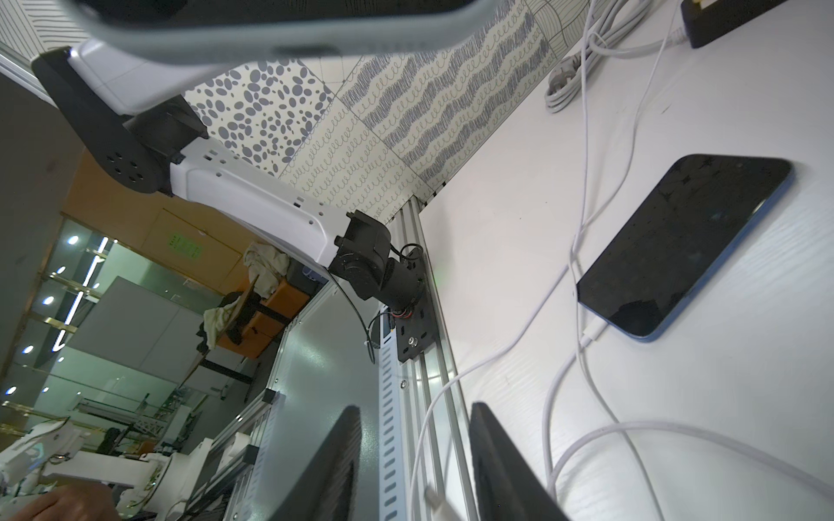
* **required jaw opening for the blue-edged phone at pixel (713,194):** 7.5 centimetres.
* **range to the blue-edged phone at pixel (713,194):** 21.8 centimetres.
